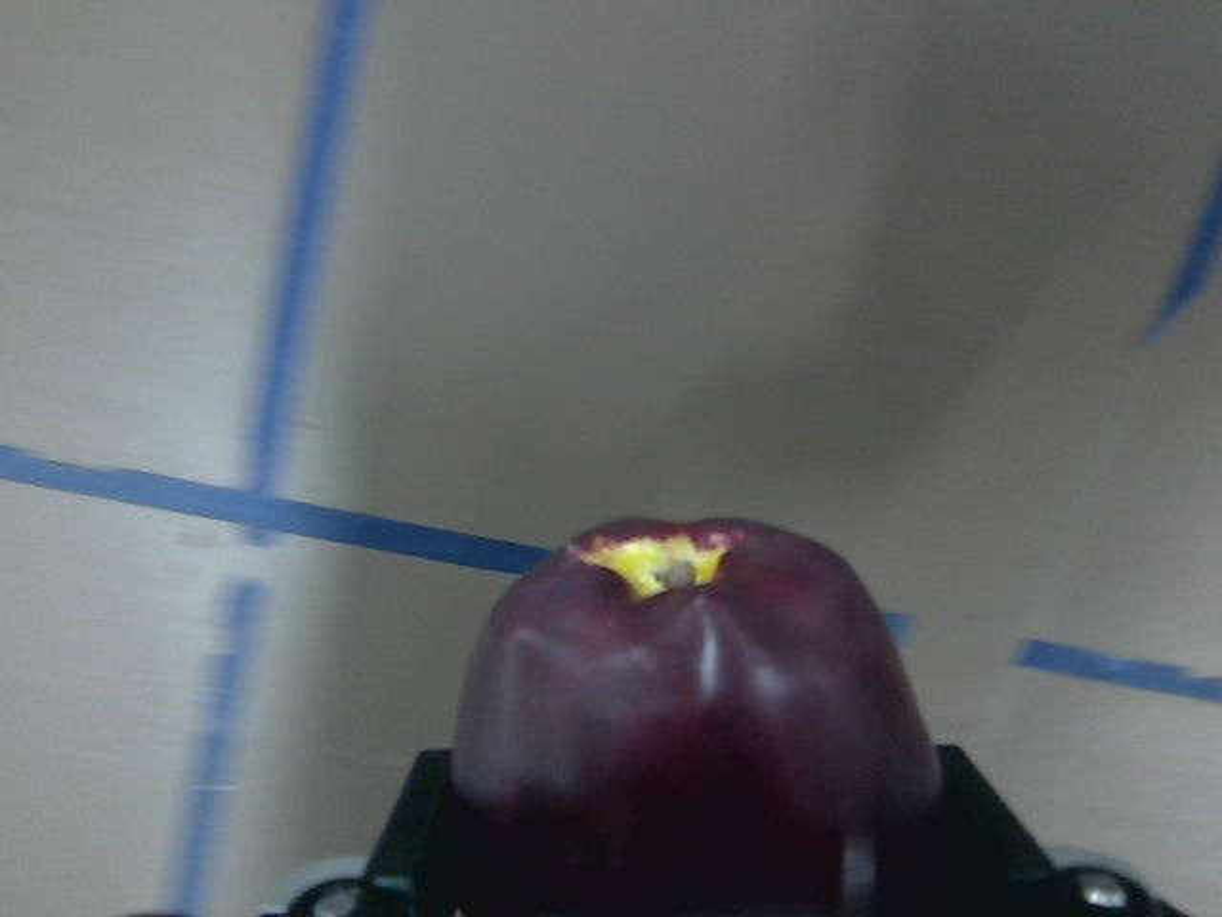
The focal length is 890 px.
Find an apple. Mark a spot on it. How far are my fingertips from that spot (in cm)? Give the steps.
Where the fingertips would meet: at (684, 779), depth ~ 16.0 cm
Apple: at (690, 734), depth ~ 14.3 cm
Forward = object depth - fingertip depth = 14.3 - 16.0 = -1.7 cm
Right of the fingertips ~ -0.1 cm
Down from the fingertips ~ -1.4 cm
Total distance = sqrt(forward**2 + right**2 + down**2) = sqrt((-1.7)**2 + (-0.1)**2 + (-1.4)**2) = 2.2 cm
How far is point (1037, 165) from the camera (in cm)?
24.1
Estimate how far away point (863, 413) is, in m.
0.26
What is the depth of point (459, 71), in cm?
22.9
